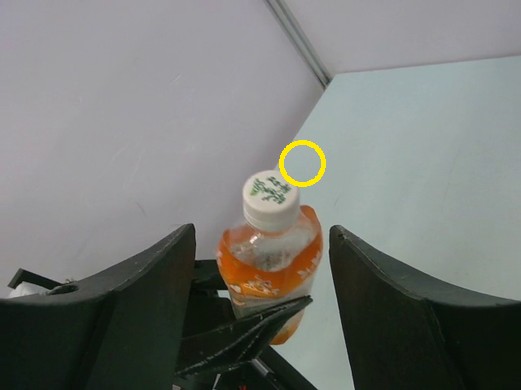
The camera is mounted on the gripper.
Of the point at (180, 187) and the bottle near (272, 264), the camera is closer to the bottle near (272, 264).
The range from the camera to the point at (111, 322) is 69 millimetres.
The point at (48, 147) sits 601 millimetres from the camera.
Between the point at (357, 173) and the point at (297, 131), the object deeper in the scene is the point at (297, 131).
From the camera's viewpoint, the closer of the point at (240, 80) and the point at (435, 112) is the point at (435, 112).
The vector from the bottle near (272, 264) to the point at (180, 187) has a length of 639 millimetres.
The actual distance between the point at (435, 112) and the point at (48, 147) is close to 761 millimetres.
